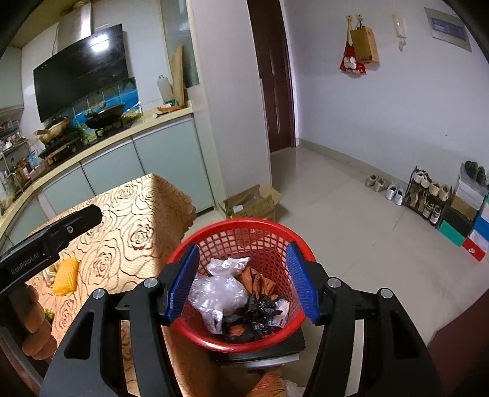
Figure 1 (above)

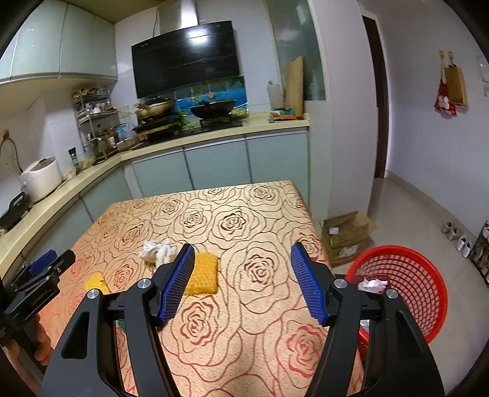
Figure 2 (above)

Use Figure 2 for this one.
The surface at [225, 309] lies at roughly twenty-two centimetres from the camera.
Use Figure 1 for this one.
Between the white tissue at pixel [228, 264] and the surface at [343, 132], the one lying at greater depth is the surface at [343, 132].
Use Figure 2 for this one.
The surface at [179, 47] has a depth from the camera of one hundred three centimetres.
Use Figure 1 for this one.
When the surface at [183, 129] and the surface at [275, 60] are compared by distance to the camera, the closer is the surface at [183, 129].
